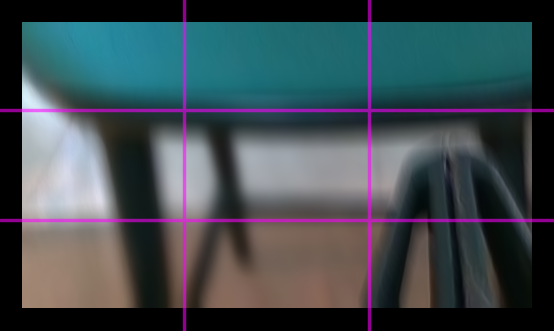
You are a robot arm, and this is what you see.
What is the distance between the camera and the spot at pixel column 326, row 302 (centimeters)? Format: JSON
{"answer_cm": 93.4}
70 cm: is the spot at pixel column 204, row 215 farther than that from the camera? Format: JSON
{"answer": true}
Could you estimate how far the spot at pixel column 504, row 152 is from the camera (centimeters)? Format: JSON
{"answer_cm": 42.1}
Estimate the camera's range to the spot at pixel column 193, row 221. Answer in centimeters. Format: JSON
{"answer_cm": 110.9}
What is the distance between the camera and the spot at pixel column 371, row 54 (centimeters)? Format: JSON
{"answer_cm": 31.5}
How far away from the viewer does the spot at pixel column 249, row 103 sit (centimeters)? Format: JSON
{"answer_cm": 35.3}
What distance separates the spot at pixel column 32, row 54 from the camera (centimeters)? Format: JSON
{"answer_cm": 36.3}
